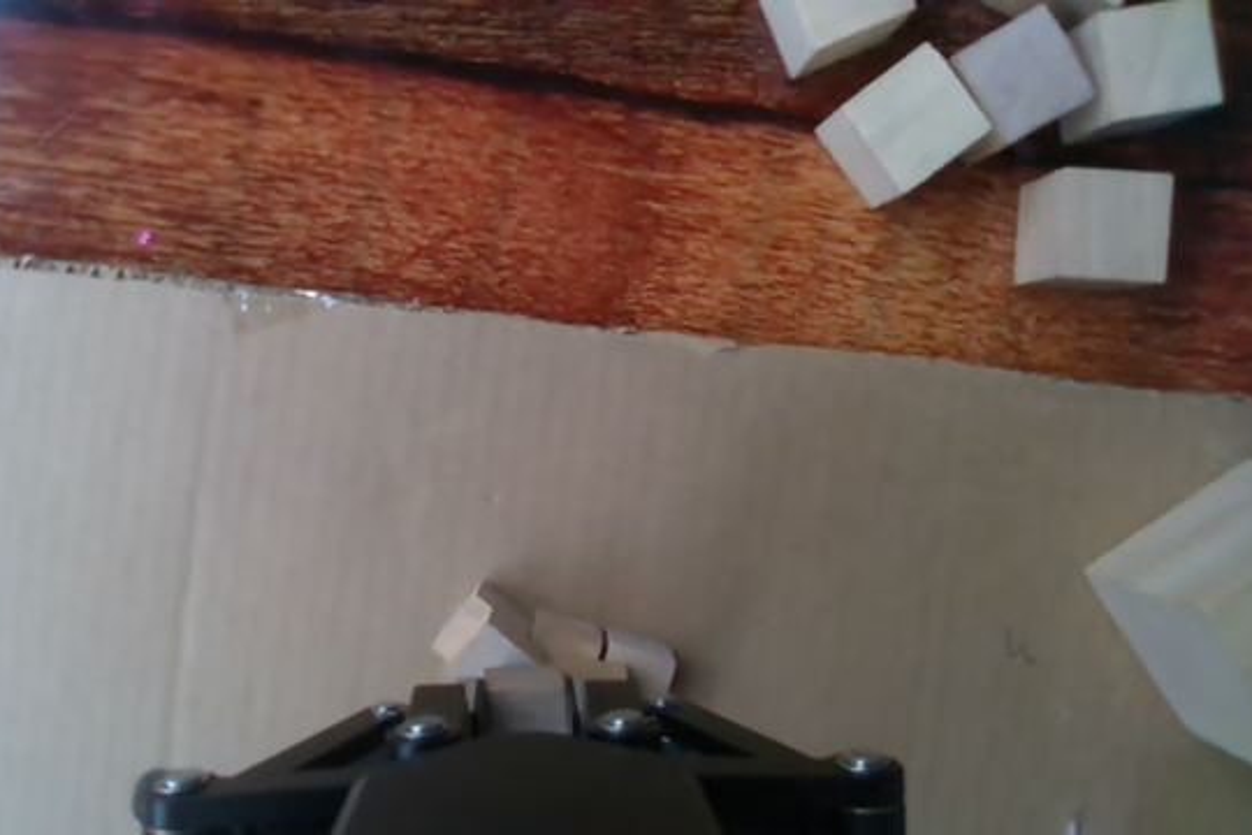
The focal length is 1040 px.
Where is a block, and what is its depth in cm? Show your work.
Location: (903, 128)
Endpoints: (870, 84), (935, 171)
Apparent size = √((935 − 870)² + (171 − 84)²) = 109 px
Actual size ≈ 3.0 cm
Distance = focal length × actual size / apparent size = 1040 × 3.0 / 109 = 28.6 cm
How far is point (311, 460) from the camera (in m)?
0.32
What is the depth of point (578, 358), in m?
0.32
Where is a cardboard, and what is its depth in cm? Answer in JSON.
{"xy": [156, 513], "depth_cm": 31.7}
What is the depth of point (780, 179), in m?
0.32
